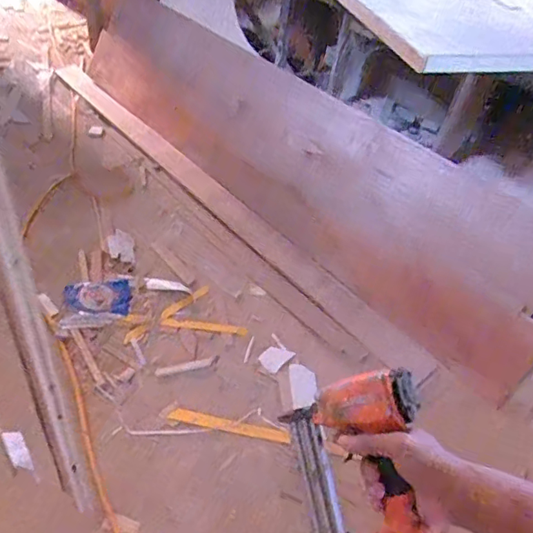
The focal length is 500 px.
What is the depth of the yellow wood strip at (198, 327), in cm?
168.9
